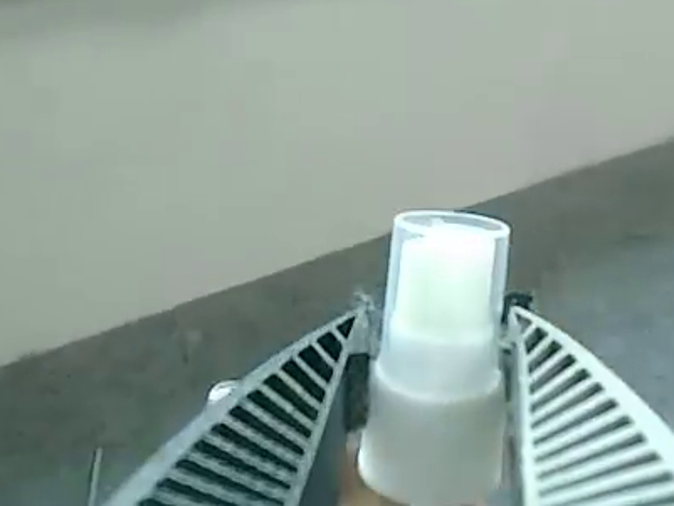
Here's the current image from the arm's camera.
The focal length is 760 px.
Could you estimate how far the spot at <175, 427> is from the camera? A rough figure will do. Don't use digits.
forty-six centimetres
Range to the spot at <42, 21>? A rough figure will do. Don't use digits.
thirty-nine centimetres
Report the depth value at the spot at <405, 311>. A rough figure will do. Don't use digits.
thirteen centimetres
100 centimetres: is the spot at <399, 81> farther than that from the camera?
no
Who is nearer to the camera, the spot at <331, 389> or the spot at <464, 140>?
the spot at <331, 389>
